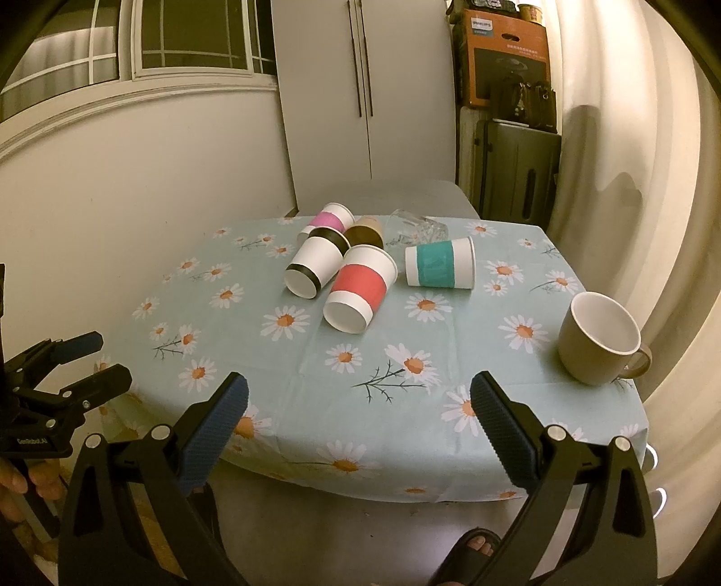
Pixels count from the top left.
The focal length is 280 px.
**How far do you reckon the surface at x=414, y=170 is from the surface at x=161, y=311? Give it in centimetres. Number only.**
149.2

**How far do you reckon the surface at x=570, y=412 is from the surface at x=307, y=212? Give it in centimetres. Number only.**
79.3

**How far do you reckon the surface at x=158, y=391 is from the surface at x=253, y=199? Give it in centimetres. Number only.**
123.3

